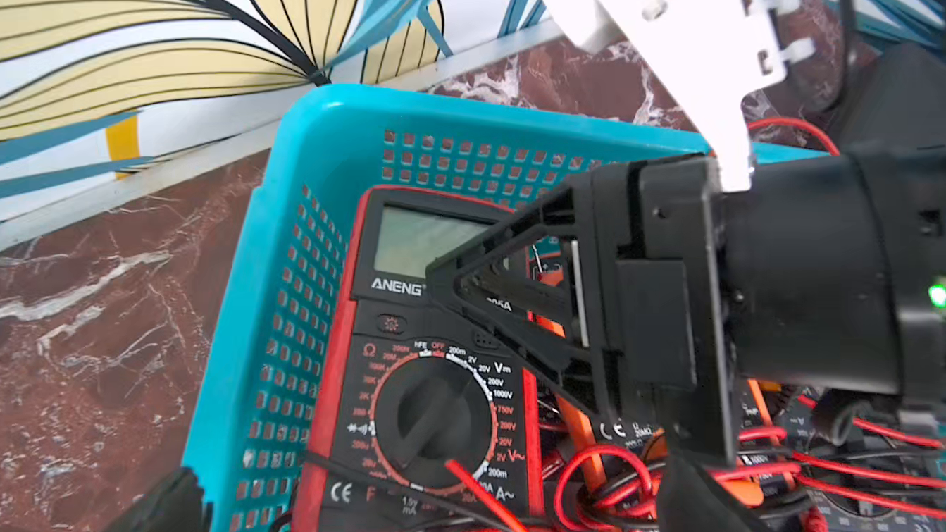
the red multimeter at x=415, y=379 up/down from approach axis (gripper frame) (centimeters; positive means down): 4.6
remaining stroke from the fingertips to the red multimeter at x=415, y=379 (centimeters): 7.3
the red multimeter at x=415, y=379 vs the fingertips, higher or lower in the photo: higher
